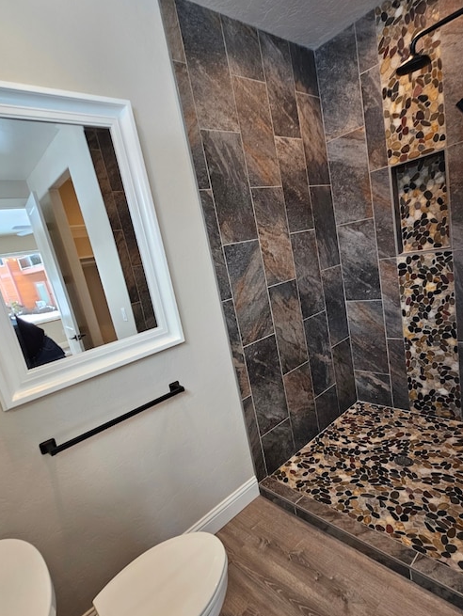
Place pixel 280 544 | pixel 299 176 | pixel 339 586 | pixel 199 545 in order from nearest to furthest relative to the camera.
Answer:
pixel 199 545 → pixel 339 586 → pixel 280 544 → pixel 299 176

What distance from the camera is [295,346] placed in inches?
85.0

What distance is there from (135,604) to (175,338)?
0.98 m

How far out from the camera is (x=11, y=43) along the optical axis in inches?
44.7

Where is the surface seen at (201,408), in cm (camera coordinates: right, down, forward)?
(-16, 53, 165)

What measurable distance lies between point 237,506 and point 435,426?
1.40m

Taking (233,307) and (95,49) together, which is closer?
(95,49)

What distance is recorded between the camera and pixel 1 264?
3.62 feet

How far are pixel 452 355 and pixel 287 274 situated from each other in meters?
1.17

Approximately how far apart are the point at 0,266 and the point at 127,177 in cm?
63

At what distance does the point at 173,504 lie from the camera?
1.52 meters

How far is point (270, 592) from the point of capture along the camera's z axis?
4.38 ft

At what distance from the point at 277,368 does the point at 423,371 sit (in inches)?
41.9

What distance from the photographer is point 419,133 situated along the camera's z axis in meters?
2.04

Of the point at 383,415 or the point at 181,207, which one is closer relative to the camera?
the point at 181,207

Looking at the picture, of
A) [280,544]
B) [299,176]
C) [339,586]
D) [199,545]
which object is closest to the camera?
[199,545]

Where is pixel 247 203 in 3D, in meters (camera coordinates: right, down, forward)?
(0.08, -0.57, 1.87)

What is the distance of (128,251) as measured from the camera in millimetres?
1442

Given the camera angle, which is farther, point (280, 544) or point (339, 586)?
point (280, 544)

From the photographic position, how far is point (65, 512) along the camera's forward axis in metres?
1.18

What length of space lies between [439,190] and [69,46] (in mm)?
2021

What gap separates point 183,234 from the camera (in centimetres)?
159

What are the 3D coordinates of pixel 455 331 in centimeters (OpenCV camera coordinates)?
(138, 16, 213)
